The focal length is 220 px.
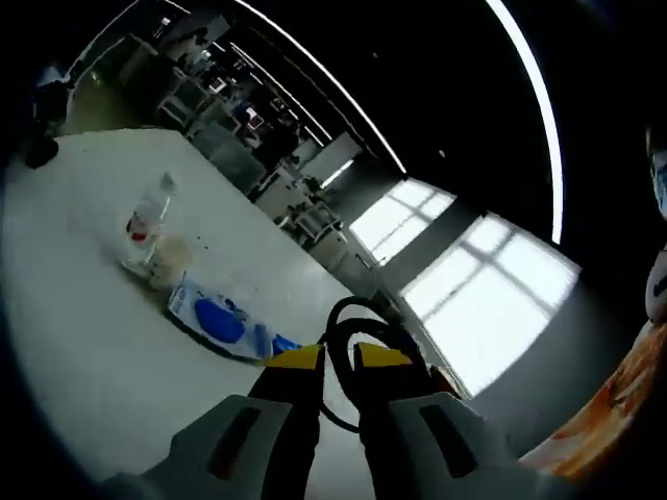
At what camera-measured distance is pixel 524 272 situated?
1.894m

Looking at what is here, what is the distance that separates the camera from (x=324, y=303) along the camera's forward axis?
88.9 cm

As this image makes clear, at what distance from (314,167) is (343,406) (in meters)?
5.994

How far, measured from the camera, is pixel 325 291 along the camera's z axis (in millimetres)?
1010

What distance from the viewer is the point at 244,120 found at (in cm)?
235.5

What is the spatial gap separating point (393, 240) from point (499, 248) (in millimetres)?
1821

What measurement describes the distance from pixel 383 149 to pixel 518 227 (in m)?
3.775

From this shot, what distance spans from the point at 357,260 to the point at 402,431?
160.6cm

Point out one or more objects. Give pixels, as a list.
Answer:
- bottle (148, 221)

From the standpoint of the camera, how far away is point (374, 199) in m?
4.966

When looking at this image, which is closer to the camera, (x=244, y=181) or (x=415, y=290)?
(x=244, y=181)

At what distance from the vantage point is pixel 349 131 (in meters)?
5.669

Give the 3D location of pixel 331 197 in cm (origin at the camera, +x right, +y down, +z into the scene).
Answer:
(-25.4, -149.3, 637.3)

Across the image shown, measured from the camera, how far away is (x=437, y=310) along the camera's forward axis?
7.918 ft

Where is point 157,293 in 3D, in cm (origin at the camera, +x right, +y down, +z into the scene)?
(-29.6, 7.3, 26.0)

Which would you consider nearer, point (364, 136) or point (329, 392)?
point (329, 392)

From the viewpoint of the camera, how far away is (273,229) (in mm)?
1013

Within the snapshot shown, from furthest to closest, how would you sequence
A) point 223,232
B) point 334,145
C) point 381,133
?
point 334,145 → point 381,133 → point 223,232
